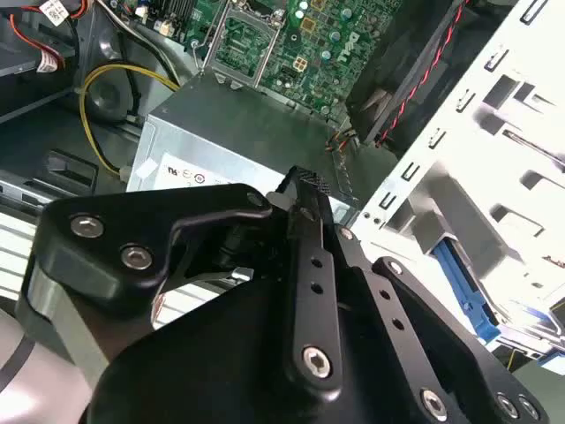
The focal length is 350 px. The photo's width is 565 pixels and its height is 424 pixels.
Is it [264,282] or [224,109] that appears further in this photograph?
[224,109]

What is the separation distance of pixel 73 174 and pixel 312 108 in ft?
0.69

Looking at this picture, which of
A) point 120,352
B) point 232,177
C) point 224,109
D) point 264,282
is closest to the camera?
point 120,352

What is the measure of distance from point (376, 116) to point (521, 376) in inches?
86.07

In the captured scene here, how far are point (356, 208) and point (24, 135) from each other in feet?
0.84

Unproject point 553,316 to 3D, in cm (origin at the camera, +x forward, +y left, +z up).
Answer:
(33.6, -26.4, -10.3)

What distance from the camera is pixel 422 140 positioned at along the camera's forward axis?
7.25 inches

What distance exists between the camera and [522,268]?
0.26m

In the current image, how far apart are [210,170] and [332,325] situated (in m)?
0.16

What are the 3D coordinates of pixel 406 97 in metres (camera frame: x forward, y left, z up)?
(0.182, -0.066, 0.059)

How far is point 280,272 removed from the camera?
0.10m

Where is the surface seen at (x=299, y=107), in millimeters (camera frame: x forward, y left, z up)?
(333, -18, 98)

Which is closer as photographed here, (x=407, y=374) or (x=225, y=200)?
(x=407, y=374)

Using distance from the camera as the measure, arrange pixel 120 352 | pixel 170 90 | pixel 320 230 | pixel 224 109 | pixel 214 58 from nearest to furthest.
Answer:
pixel 120 352
pixel 320 230
pixel 224 109
pixel 214 58
pixel 170 90

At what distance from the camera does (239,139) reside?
0.23 meters

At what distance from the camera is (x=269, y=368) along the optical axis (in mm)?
67

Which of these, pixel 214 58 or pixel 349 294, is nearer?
pixel 349 294

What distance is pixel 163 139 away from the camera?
20.7cm

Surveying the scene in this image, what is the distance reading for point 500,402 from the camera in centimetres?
7.7

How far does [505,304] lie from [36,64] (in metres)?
0.44

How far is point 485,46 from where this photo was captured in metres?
0.16

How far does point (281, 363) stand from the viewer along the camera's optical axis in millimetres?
62

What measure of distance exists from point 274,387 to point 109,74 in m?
0.35
